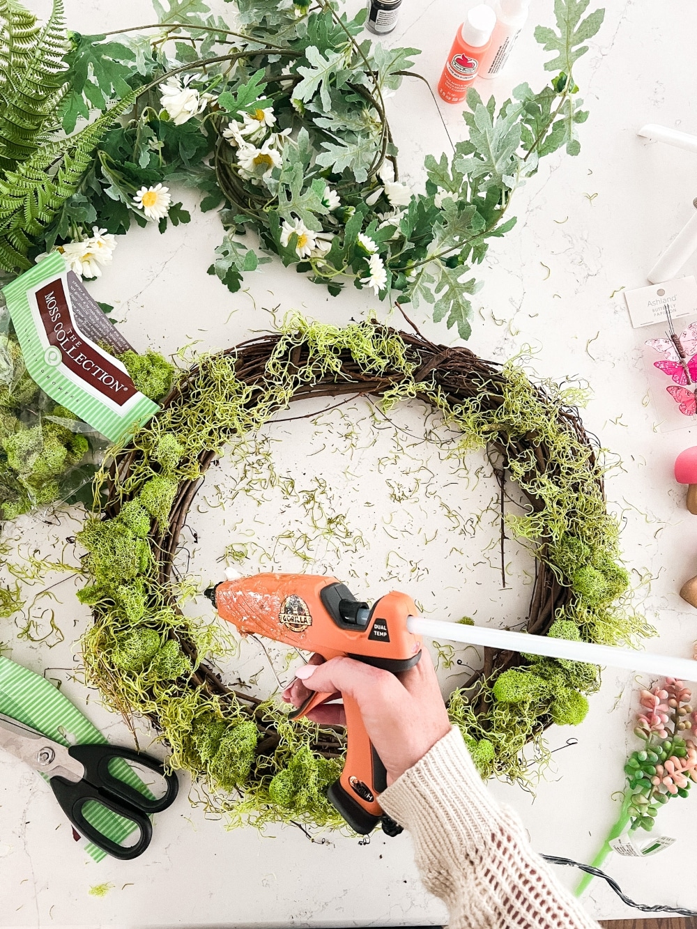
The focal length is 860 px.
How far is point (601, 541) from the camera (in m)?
0.698
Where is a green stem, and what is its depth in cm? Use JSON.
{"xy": [606, 844], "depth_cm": 73.8}
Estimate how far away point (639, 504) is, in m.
0.759
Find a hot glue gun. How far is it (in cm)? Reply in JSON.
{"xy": [332, 638], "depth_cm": 57.0}
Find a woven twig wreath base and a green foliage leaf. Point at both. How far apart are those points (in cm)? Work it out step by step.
Woven twig wreath base: pixel (353, 380), depth ~ 69.4 cm
Green foliage leaf: pixel (490, 144), depth ~ 65.4 cm
Difference across the image ~ 20.4 cm
Depth difference = 69.4 - 65.4 = 4.0 cm
Distance = sqrt(difference across the image**2 + depth difference**2) = sqrt(20.4**2 + 4.0**2) = 20.8 cm
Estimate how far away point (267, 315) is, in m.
0.730
